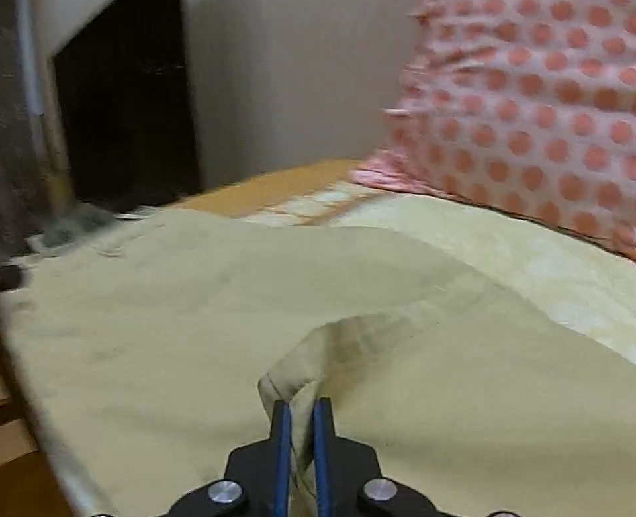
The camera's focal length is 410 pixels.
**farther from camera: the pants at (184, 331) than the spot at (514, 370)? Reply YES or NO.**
YES

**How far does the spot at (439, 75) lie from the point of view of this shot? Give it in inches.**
It's about 18.1in away.

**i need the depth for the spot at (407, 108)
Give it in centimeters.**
Approximately 55.8cm.

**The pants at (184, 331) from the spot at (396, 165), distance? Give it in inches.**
17.1in

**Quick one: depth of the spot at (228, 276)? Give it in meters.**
Roughly 0.277m from the viewpoint.

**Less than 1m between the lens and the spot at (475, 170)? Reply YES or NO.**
YES

